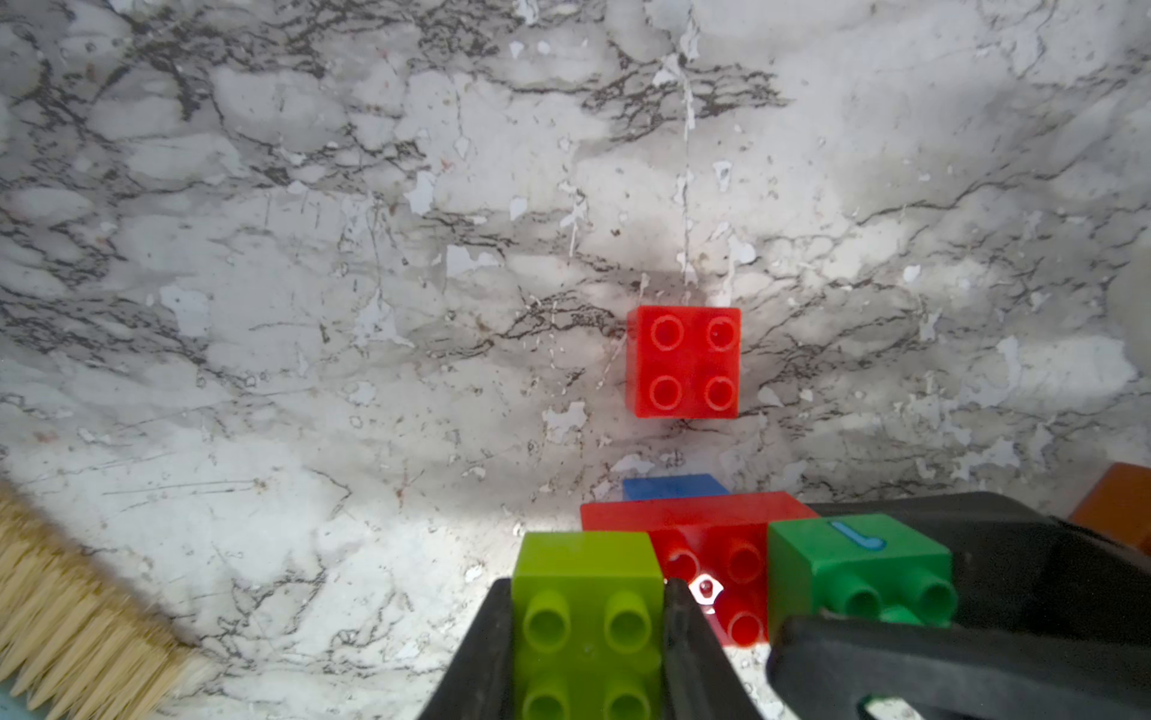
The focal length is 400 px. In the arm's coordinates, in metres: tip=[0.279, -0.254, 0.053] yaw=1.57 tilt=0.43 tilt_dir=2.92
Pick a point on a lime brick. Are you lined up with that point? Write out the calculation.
Lime brick: at (585, 622)
Spot straight below the gripper: (581, 595)
Gap right in the picture ≈ 0.000 m
Gap up in the picture ≈ 0.005 m, ignoring height (the point only appears below the landing spot because of the viewpoint)
Picture right, in the arm's axes = (cos(yaw), sin(yaw)) = (cos(1.57), sin(1.57)) = (0.001, 1.000)
Picture up, in the arm's axes = (-sin(yaw), cos(yaw)) = (-1.000, 0.001)
Move = gap right × picture right + gap up × picture up = 0.000 × (0.001, 1.000) + 0.005 × (-1.000, 0.001) = (-0.005, 0.000) m
Goal = tip + move = (0.279, -0.254) + (-0.005, 0.000) = (0.274, -0.254) m
Distance to move = √((-0.005)² + 0.000²) = 0.005 m
Lined up (within 0.02 m)? 0.005 < 0.02, so yes
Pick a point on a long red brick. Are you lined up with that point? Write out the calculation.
Long red brick: at (696, 520)
Spot straight below the gripper: (581, 595)
Gap right in the picture ≈ 0.031 m
Gap up in the picture ≈ 0.013 m
Picture right, in the arm's axes = (cos(yaw), sin(yaw)) = (cos(1.57), sin(1.57)) = (0.001, 1.000)
Picture up, in the arm's axes = (-sin(yaw), cos(yaw)) = (-1.000, 0.001)
Move = gap right × picture right + gap up × picture up = 0.031 × (0.001, 1.000) + 0.013 × (-1.000, 0.001) = (-0.013, 0.031) m
Goal = tip + move = (0.279, -0.254) + (-0.013, 0.031) = (0.266, -0.223) m
Distance to move = √((-0.013)² + 0.031²) = 0.034 m
Lined up (within 0.02 m)? 0.034 ≥ 0.02, so no
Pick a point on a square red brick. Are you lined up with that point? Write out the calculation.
Square red brick: at (684, 361)
Spot straight below the gripper: (581, 595)
Gap right in the picture ≈ 0.033 m
Gap up in the picture ≈ 0.051 m
Picture right, in the arm's axes = (cos(yaw), sin(yaw)) = (cos(1.57), sin(1.57)) = (0.001, 1.000)
Picture up, in the arm's axes = (-sin(yaw), cos(yaw)) = (-1.000, 0.001)
Move = gap right × picture right + gap up × picture up = 0.033 × (0.001, 1.000) + 0.051 × (-1.000, 0.001) = (-0.051, 0.033) m
Goal = tip + move = (0.279, -0.254) + (-0.051, 0.033) = (0.228, -0.221) m
Distance to move = √((-0.051)² + 0.033²) = 0.061 m
Lined up (within 0.02 m)? 0.061 ≥ 0.02, so no
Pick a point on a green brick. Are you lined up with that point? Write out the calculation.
Green brick: at (858, 574)
Spot straight below the gripper: (581, 595)
Gap right in the picture ≈ 0.055 m
Gap up in the picture ≈ 0.012 m
Picture right, in the arm's axes = (cos(yaw), sin(yaw)) = (cos(1.57), sin(1.57)) = (0.001, 1.000)
Picture up, in the arm's axes = (-sin(yaw), cos(yaw)) = (-1.000, 0.001)
Move = gap right × picture right + gap up × picture up = 0.055 × (0.001, 1.000) + 0.012 × (-1.000, 0.001) = (-0.012, 0.055) m
Goal = tip + move = (0.279, -0.254) + (-0.012, 0.055) = (0.267, -0.199) m
Distance to move = √((-0.012)² + 0.055²) = 0.056 m
Lined up (within 0.02 m)? 0.056 ≥ 0.02, so no
